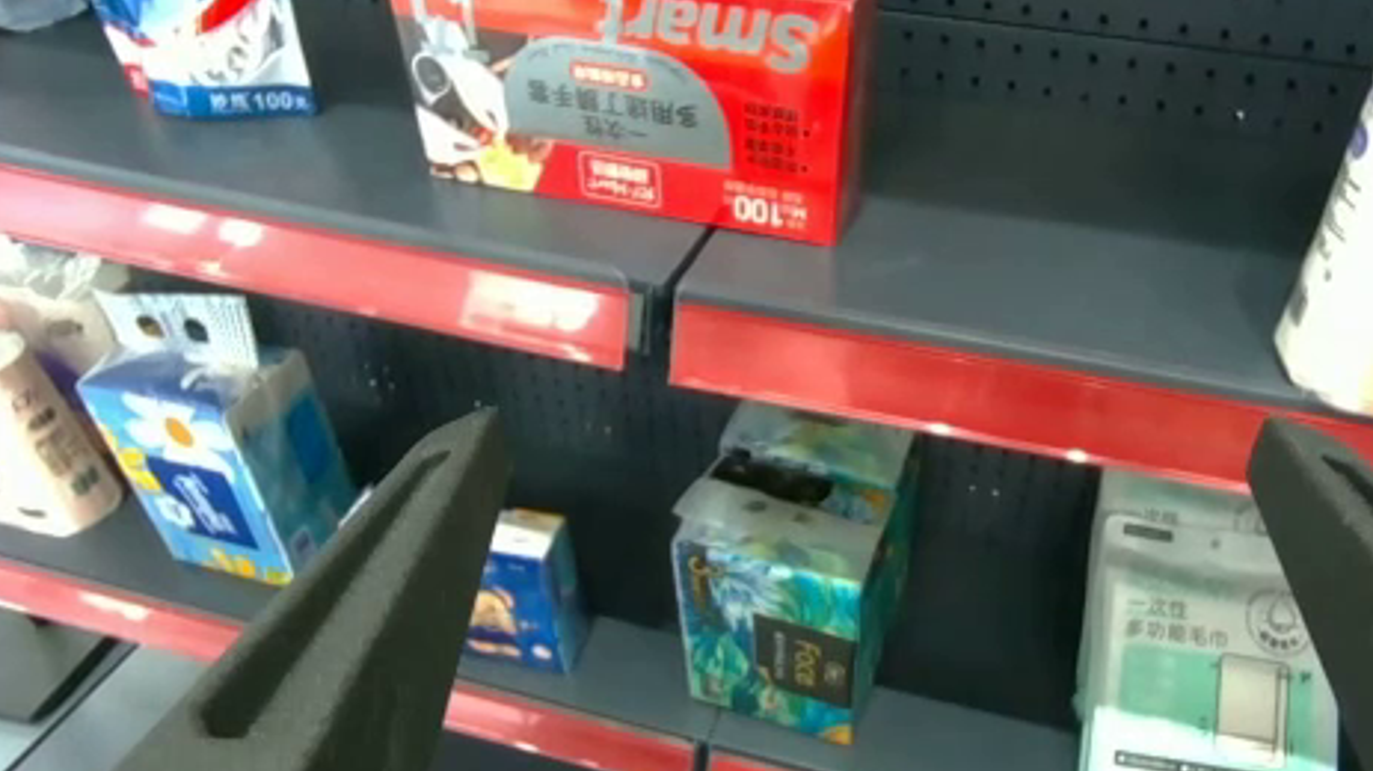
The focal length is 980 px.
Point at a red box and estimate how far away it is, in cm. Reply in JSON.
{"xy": [639, 66], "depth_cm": 45.8}
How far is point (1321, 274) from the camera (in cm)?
40.5
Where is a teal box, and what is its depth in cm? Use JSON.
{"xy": [214, 428], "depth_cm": 66.4}
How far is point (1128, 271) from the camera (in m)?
0.492
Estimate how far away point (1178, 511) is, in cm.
70.7
